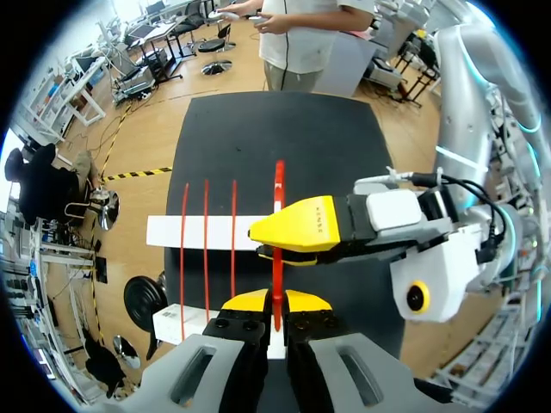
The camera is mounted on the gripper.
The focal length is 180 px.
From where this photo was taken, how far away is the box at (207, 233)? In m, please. 0.316 metres
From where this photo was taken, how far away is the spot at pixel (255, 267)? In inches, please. 16.4 inches
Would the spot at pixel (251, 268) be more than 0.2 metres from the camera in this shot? yes
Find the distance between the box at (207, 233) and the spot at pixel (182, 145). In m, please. 0.328 metres
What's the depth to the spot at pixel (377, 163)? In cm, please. 50.4 centimetres
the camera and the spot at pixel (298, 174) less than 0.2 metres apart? no
